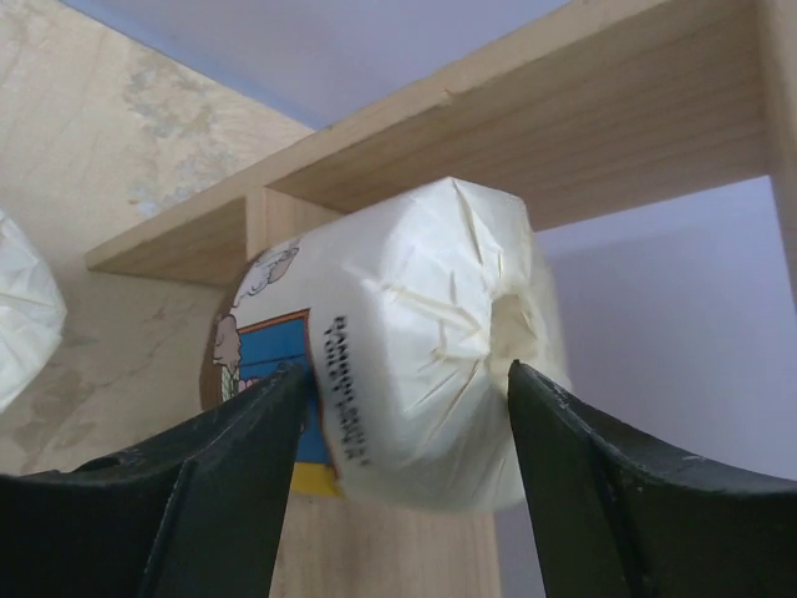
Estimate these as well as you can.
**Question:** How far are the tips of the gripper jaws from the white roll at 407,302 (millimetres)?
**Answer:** Approx. 27 millimetres.

